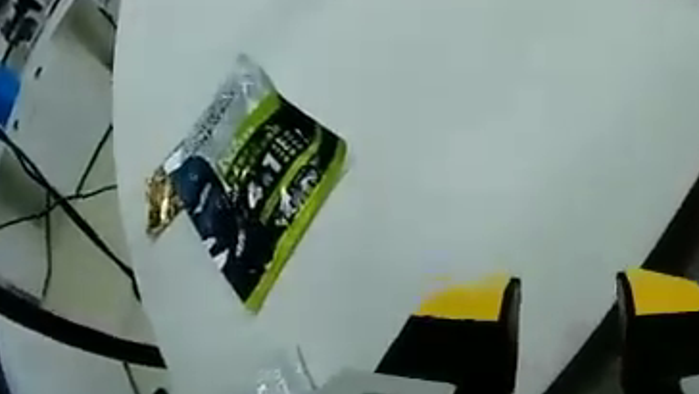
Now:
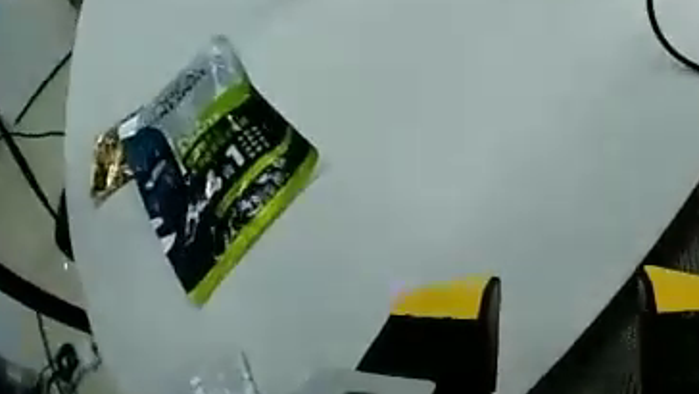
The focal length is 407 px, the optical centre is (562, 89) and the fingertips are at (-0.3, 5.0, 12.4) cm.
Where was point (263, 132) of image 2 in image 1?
[295, 135]
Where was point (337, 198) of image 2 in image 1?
[369, 187]
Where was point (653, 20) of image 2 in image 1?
out of view
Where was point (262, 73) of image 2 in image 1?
[285, 83]
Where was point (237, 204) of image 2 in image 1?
[279, 209]
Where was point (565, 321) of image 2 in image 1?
[601, 291]
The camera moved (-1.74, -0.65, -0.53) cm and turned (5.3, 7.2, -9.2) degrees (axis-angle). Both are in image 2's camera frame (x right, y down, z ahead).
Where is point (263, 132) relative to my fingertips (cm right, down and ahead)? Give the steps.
In image 1: (295, 135)
Lens distortion: too large to triangulate
Depth: about 18.0 cm
Right of the camera: about -16.5 cm
Down from the camera: about 2.3 cm
Offset = (right, down, depth) - fingertips = (-16.5, 2.3, 18.0) - (-0.3, 5.0, 12.4) = (-16.2, -2.7, 5.6) cm
Is that point where the fingertips would close? no
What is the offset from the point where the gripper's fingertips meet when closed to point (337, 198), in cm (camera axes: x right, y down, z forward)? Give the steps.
In image 1: (369, 187)
Lens distortion: too large to triangulate
Depth: about 17.0 cm
Right of the camera: about -10.9 cm
Down from the camera: about 5.3 cm
Offset = (right, down, depth) - fingertips = (-10.9, 5.3, 17.0) - (-0.3, 5.0, 12.4) = (-10.6, 0.3, 4.6) cm
Is that point where the fingertips would close? no
